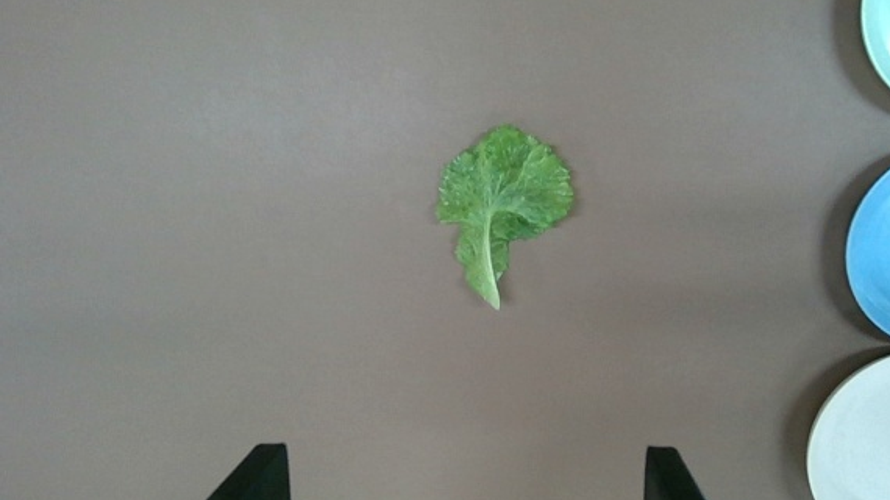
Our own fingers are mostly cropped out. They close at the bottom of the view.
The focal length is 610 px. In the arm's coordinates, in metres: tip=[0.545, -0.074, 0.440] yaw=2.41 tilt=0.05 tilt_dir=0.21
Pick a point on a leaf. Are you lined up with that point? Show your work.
Leaf: pixel (505, 189)
Spot straight below the gripper: (508, 257)
Gap right in the image ≈ -0.002 m
Gap up in the image ≈ 0.067 m
Image right, in the arm's axes = (cos(yaw), sin(yaw)) = (cos(2.41), sin(2.41)) = (-0.744, 0.668)
Image up, in the arm's axes = (-sin(yaw), cos(yaw)) = (-0.668, -0.744)
Move = gap right · image right + gap up · image up = -0.002 · (-0.744, 0.668) + 0.067 · (-0.668, -0.744) = (-0.043, -0.051) m
Target = tip + move = (0.545, -0.074) + (-0.043, -0.051) = (0.502, -0.125) m
Distance to move = √((-0.043)² + (-0.051)²) = 0.067 m
Lined up (within 0.02 m)? 0.067 ≥ 0.02, so no
